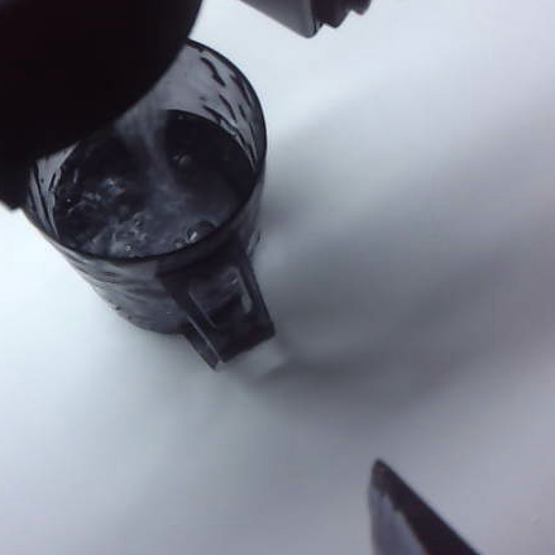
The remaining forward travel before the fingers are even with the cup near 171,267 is 7.3 centimeters.
